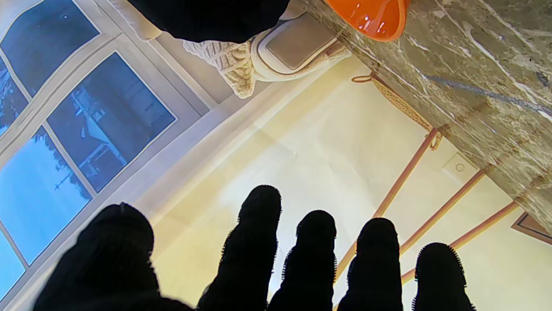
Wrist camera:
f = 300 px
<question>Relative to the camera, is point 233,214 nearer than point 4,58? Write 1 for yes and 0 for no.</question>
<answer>1</answer>
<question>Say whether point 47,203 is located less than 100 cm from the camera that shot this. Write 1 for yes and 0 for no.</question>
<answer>1</answer>
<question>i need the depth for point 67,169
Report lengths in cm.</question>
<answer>59.0</answer>
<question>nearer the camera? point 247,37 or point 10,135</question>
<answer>point 247,37</answer>
